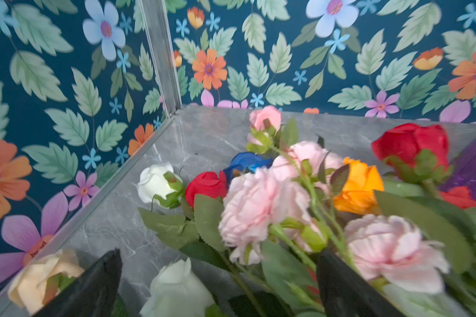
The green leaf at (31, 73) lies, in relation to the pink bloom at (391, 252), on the left side of it in the image.
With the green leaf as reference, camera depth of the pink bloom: closer.
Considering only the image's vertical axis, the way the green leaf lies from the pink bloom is up.
